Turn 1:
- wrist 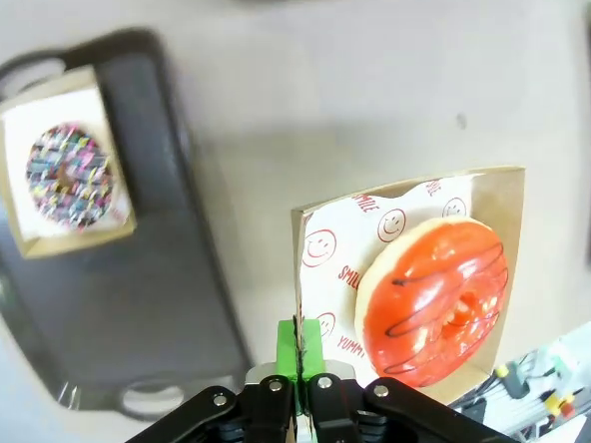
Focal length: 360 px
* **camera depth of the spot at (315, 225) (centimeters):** 15
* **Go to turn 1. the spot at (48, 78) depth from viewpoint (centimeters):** 26
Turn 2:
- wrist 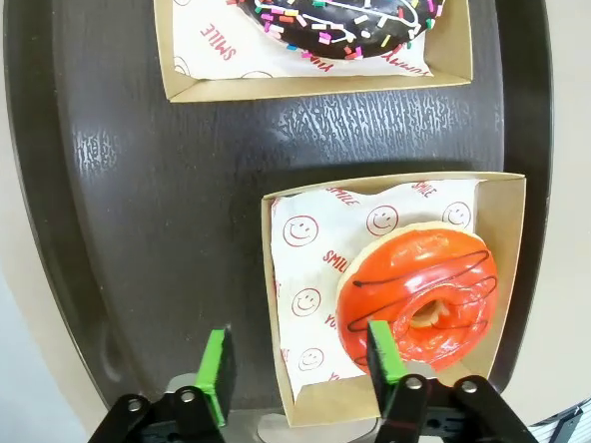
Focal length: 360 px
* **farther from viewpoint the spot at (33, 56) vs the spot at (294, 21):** spot at (33, 56)
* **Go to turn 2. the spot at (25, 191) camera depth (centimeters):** 15
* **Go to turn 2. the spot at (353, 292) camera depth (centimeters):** 17
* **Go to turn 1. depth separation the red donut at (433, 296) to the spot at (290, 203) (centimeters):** 18
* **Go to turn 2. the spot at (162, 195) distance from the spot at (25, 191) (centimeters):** 8
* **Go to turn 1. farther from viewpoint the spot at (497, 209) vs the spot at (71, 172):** spot at (71, 172)
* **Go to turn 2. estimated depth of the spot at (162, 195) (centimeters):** 19
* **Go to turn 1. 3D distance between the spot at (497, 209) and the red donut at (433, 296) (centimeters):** 6
